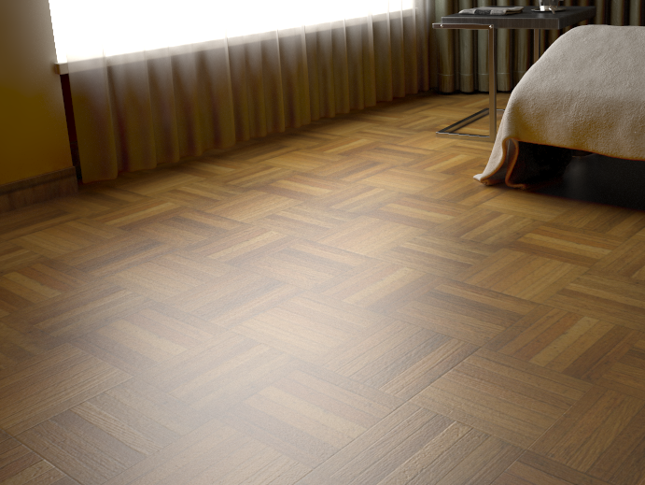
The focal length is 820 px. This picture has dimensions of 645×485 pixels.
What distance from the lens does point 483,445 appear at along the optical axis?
1464mm

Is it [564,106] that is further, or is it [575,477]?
[564,106]

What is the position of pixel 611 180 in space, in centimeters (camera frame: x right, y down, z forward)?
(101, -21, 281)

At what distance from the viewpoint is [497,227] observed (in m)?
2.46

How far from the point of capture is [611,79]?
250cm

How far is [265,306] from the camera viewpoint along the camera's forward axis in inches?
81.0

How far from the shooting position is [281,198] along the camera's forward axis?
287 centimetres

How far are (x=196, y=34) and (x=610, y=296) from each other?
2001 mm

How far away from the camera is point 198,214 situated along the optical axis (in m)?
2.76

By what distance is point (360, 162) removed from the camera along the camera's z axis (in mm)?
3245

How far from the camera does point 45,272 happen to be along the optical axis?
2367 millimetres

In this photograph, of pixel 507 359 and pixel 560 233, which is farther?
pixel 560 233

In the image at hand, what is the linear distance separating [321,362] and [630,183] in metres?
1.52

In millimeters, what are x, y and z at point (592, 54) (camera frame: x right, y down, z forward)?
(899, -622, 2653)

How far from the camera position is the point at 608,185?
277 cm

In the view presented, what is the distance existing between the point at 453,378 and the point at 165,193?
162 cm

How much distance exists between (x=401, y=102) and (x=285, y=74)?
35.0 inches

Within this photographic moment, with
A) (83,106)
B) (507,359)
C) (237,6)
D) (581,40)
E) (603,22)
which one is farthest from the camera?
(603,22)

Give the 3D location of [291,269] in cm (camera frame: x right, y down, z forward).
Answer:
(-8, 7, 226)

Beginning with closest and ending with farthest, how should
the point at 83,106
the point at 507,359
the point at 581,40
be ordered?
the point at 507,359 → the point at 581,40 → the point at 83,106

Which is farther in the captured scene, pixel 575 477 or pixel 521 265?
pixel 521 265

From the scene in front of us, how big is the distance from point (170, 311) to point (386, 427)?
0.74m

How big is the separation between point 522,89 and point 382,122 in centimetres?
128
